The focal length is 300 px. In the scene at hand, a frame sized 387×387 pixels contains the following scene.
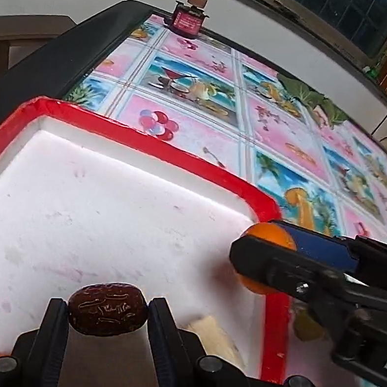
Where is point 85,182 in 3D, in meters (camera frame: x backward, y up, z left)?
(-0.196, 0.008, 0.073)

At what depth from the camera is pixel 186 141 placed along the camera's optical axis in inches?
11.35

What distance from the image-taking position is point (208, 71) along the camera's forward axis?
1.470 feet

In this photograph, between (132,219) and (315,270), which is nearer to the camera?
(315,270)

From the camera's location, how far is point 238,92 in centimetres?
43.7

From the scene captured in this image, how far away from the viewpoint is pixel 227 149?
0.313 metres

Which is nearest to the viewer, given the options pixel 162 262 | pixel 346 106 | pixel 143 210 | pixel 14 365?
pixel 14 365

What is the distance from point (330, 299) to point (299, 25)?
54.21 inches

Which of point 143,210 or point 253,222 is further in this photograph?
point 253,222

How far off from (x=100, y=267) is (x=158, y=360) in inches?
3.29

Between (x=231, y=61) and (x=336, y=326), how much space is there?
534 mm

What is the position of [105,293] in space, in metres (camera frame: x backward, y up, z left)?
(-0.110, -0.039, 0.034)

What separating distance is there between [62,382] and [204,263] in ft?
0.384

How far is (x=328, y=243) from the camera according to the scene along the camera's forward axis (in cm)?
15.6

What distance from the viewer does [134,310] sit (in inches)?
4.36

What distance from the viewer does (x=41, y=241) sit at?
0.505 ft

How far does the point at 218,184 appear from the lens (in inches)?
9.20

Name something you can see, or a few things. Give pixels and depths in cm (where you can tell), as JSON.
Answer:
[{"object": "wrinkled dark red date", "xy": [106, 310], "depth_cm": 10.6}, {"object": "small dark red jar", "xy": [189, 18], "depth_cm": 50.4}, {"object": "orange", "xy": [270, 233]}]
